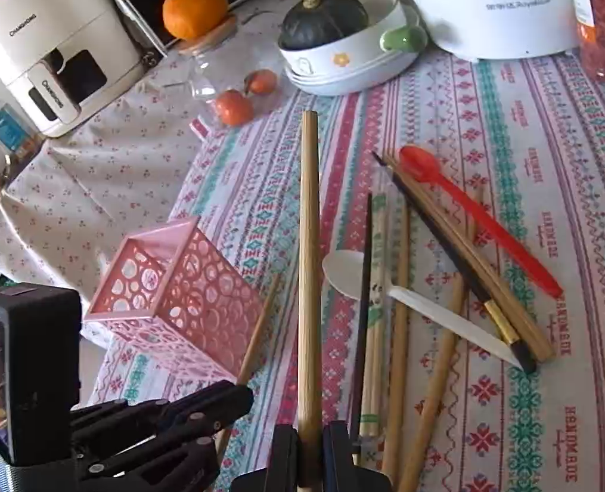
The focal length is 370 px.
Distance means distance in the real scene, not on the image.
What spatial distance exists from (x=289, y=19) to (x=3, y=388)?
48.6cm

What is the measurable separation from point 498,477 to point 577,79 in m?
0.378

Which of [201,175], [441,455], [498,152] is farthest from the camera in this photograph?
[201,175]

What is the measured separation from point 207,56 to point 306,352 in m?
0.491

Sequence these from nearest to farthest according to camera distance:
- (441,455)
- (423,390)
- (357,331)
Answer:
(441,455), (423,390), (357,331)

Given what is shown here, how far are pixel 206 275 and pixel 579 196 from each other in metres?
0.273

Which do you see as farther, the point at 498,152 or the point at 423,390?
the point at 498,152

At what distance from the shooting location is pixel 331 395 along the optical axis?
0.267m

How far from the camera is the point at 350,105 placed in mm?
479

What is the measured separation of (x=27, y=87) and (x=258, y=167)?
48.7cm

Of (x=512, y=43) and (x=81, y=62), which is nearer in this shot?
(x=512, y=43)

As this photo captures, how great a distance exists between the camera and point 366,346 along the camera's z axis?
0.265m

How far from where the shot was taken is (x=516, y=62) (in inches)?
16.05

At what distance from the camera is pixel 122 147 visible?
72.0 centimetres

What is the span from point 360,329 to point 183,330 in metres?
0.112

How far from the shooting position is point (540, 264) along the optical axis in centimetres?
25.3

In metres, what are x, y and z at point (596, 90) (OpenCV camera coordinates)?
(0.277, -0.161, 0.332)

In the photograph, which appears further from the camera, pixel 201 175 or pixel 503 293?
pixel 201 175

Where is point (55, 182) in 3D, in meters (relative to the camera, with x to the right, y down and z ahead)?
(-0.451, -0.131, 0.709)

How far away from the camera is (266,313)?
1.107 ft

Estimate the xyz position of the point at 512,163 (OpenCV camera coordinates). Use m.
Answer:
(0.169, -0.072, 0.324)

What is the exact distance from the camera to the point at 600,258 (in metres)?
0.238

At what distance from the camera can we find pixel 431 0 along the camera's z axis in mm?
401
